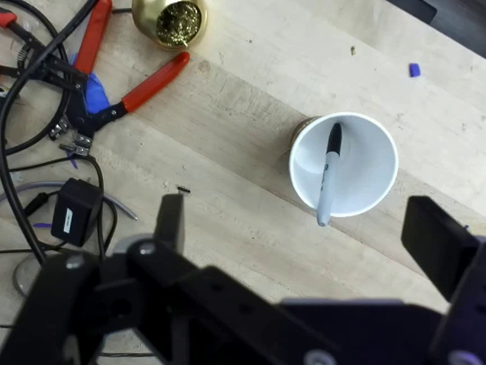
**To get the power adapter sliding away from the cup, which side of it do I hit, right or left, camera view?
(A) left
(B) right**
(B) right

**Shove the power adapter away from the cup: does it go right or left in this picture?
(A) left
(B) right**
(A) left

